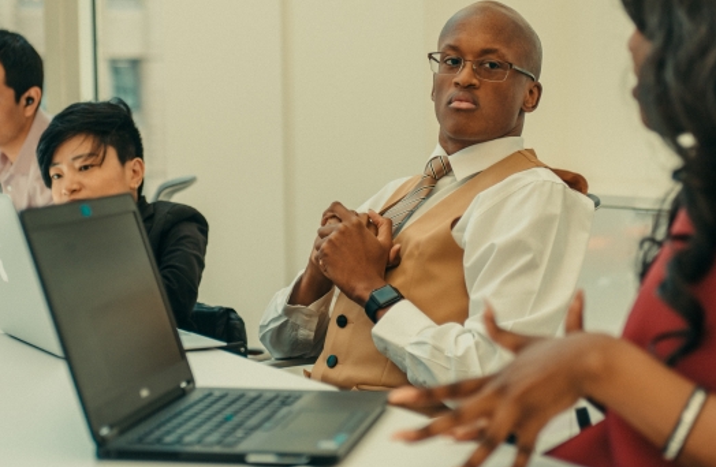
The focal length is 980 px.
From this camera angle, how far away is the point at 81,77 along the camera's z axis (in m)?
4.54

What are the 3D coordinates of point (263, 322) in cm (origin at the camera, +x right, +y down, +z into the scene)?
(-23, 21, 235)

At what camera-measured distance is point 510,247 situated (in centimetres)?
189

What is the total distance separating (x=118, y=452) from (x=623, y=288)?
2.34 m

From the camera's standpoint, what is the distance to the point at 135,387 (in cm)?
122

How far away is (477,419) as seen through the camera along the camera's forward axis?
0.93 m

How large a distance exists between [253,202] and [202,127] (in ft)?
1.12

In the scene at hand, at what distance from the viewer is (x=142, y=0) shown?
4.50 m

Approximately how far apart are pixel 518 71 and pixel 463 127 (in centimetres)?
18

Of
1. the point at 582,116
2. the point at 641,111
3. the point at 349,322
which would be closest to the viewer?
the point at 641,111

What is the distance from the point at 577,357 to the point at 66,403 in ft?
2.75

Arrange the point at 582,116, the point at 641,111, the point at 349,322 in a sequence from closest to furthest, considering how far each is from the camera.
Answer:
the point at 641,111
the point at 349,322
the point at 582,116

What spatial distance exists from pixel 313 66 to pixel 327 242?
177 cm

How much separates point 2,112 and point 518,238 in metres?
2.12

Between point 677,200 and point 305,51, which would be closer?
point 677,200

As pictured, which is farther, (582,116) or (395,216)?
(582,116)

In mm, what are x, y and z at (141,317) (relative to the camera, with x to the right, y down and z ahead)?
(-289, 112, 1314)

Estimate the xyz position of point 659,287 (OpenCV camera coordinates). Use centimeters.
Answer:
(32, 6, 102)

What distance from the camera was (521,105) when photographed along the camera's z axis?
87.9 inches

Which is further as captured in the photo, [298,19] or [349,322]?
[298,19]

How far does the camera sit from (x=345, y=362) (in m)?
2.09

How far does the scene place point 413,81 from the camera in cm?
372

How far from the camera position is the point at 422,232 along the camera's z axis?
2.07m
